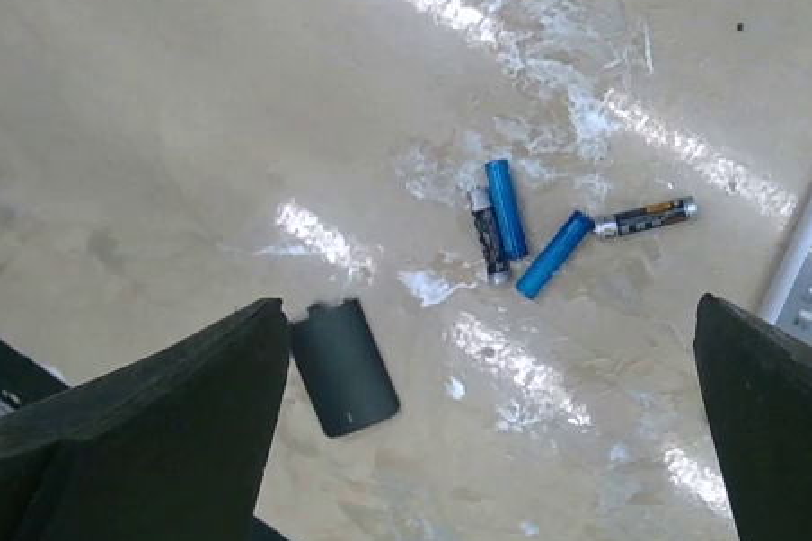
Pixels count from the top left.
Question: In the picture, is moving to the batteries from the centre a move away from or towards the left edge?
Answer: away from

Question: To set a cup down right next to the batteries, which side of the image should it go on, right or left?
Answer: right

